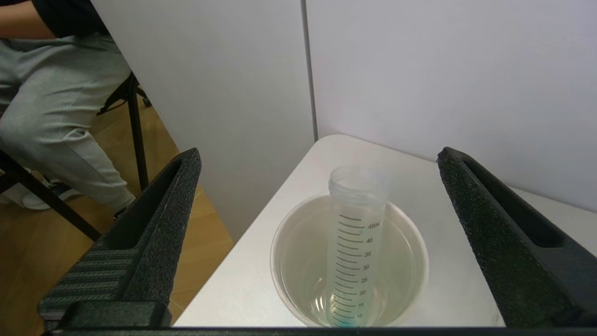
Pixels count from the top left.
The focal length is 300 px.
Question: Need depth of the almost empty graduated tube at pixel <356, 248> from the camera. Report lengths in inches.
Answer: About 7.0 inches.

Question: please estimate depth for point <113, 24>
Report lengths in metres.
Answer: About 0.490 metres.

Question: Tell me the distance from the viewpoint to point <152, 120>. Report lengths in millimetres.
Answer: About 1794 millimetres.

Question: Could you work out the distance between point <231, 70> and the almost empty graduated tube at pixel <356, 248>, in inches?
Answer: About 12.5 inches.

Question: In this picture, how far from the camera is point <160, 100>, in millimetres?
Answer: About 628 millimetres.

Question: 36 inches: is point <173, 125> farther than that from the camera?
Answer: No.

